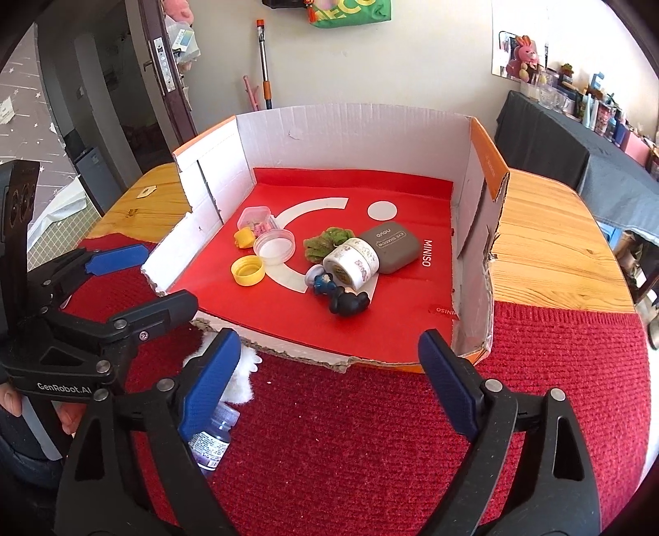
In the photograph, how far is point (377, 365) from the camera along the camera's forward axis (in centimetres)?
11.6

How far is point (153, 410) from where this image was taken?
0.053 m

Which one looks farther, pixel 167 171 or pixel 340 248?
pixel 167 171

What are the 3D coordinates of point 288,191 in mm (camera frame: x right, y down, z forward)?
(-51, -94, 320)

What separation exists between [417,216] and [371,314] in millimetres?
129

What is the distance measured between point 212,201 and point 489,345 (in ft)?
0.986

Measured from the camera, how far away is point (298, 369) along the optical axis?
0.173m

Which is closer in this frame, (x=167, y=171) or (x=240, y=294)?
(x=240, y=294)

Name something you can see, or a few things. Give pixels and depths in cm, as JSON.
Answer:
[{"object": "red cloth", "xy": [371, 433], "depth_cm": 13.6}]

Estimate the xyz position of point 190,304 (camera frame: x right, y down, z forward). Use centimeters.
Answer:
(-7.6, 2.3, 12.5)

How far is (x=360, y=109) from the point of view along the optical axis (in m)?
0.233

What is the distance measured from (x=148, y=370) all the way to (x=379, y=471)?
209 millimetres

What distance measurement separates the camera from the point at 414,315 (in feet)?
0.587

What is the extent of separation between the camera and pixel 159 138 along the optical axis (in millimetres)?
2739

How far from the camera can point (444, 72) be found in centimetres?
80.8

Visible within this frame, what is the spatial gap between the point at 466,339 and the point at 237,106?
1.532 meters

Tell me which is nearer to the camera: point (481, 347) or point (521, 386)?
point (481, 347)

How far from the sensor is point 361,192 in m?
0.294
